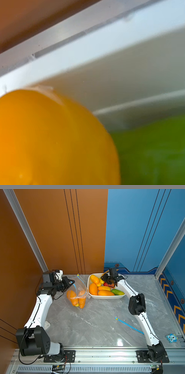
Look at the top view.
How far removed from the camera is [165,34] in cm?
7.5

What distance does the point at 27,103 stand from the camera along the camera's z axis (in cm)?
7.2

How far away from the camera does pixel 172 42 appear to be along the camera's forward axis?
3.06 inches

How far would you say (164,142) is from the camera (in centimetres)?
10.2

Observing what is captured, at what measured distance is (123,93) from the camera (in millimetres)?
104

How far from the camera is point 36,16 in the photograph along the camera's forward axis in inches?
8.52

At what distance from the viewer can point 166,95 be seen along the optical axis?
4.22 inches

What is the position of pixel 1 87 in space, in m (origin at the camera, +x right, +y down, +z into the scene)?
(-0.036, -0.002, 0.095)

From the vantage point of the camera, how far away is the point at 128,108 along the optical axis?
4.49 inches

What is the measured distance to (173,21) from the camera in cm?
7.3
